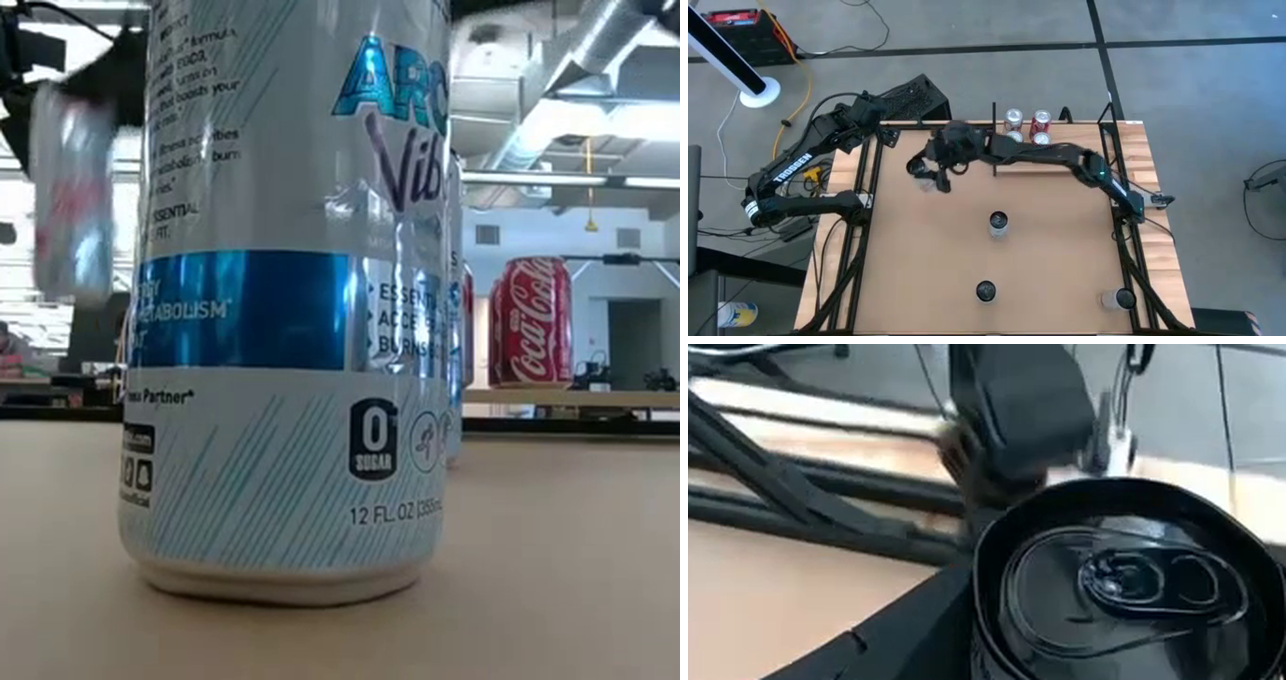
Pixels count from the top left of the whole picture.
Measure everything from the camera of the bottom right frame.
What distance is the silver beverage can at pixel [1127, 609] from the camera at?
Its depth is about 95 mm.
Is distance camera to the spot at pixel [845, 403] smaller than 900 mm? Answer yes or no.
yes
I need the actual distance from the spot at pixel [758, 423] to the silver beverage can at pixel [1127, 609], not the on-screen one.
They're about 545 mm apart.
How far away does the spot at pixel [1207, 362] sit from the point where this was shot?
Roughly 2252 mm from the viewpoint.
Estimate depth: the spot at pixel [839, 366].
Around 1972 mm.
